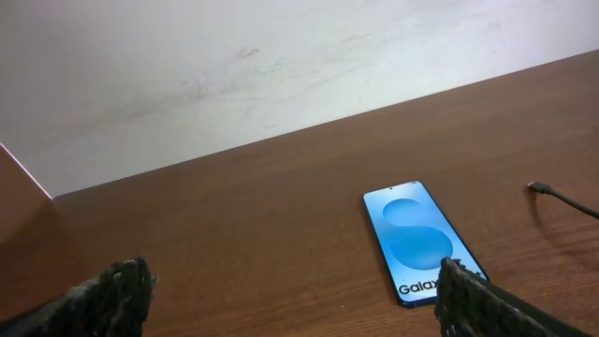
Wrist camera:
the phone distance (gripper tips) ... 24.3 centimetres
